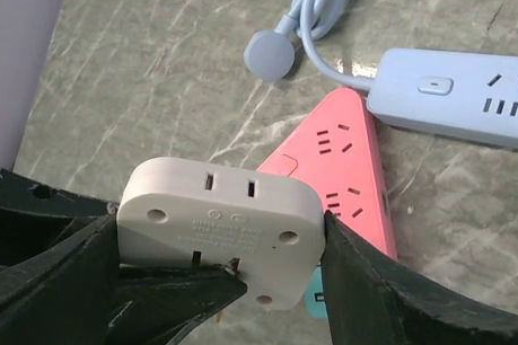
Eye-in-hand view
To place the white two-prong plug adapter at [190, 213] at the pink power strip at [331, 151], the robot would have to move it horizontally to the right in the image.
Distance to the camera of the pink power strip at [331, 151], compared with the white two-prong plug adapter at [190, 213]: farther.
The answer for where the white two-prong plug adapter at [190, 213] is vertically in the image relative to the pink power strip at [331, 151] is down.
